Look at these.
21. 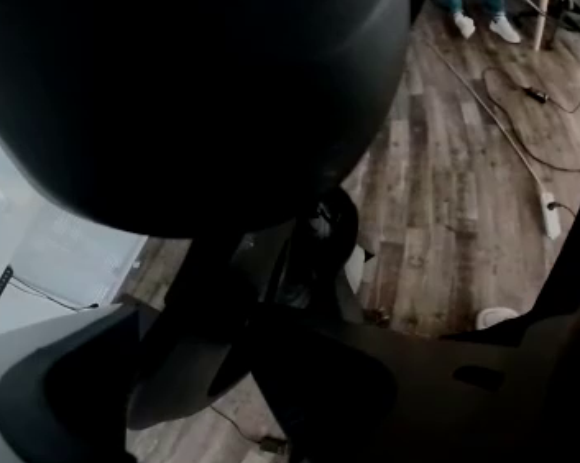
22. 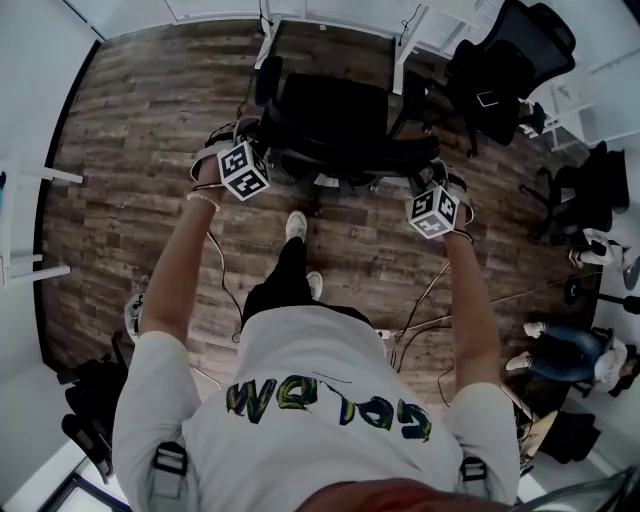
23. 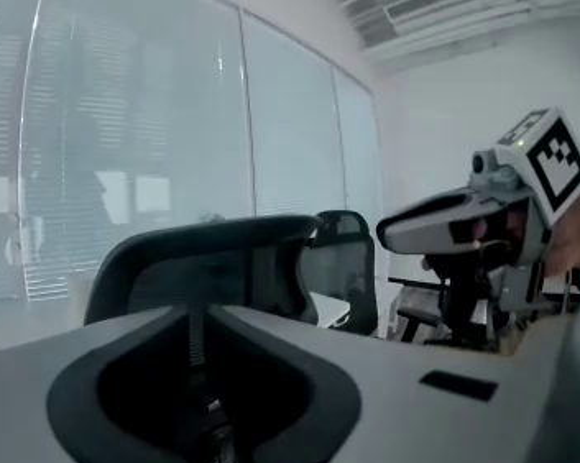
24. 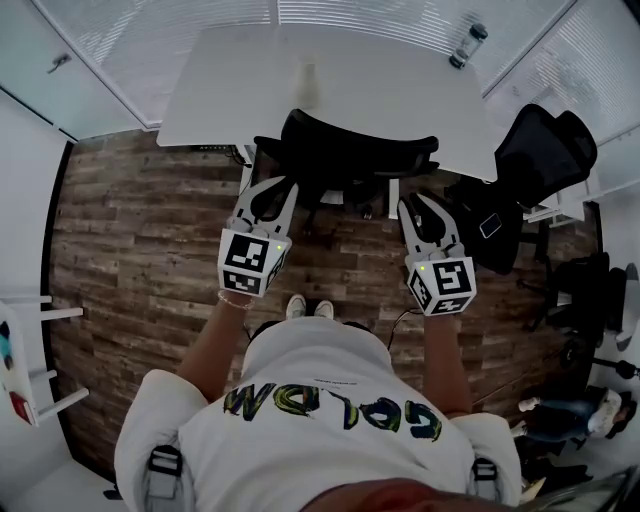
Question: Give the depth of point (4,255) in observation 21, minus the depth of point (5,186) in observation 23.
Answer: 1.0 feet.

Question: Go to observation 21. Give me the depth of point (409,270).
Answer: ~3.5 feet.

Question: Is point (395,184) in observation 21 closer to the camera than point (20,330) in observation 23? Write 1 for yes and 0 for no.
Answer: 0

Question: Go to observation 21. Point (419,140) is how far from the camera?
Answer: ~4.3 feet.

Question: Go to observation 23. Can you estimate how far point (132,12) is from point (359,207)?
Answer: ~7.7 feet.

